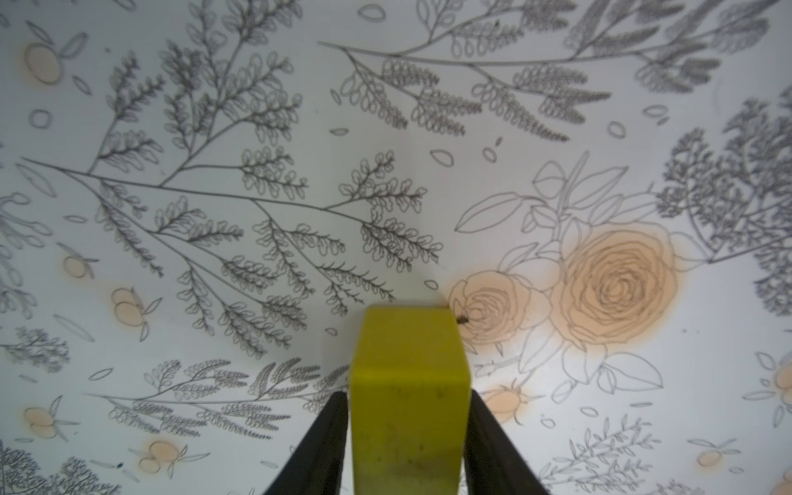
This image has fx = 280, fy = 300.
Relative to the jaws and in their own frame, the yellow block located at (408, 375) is 2 mm right, 32 mm up and 16 mm back.
